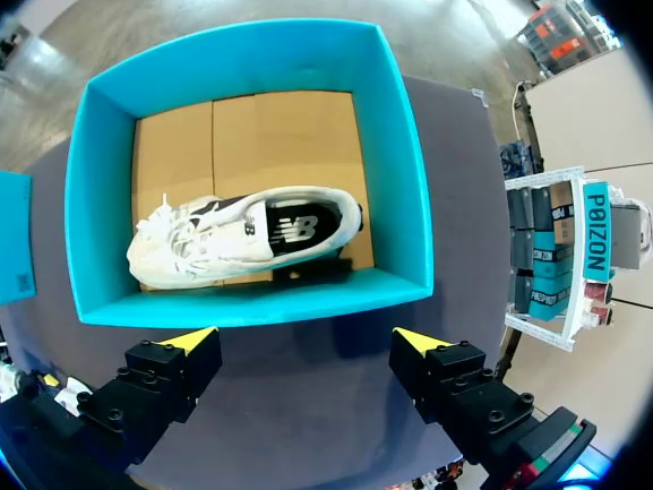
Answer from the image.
Operator: How wide does the shoe @ column 198, row 243 measure in m? A rough figure will do. Tell me briefly.
Robot: About 0.07 metres, judging by the image.
Operator: Estimate how far the shoe @ column 198, row 243 lies from the black insole @ column 299, row 226 in the physical scene. Answer in m. A rough figure will do. Tell me briefly.
Robot: Just about 0.11 metres.
Operator: Which has the larger depth value, the black insole @ column 299, row 226 or the shoe @ column 198, row 243? Answer in a sentence.
Robot: The black insole is farther.
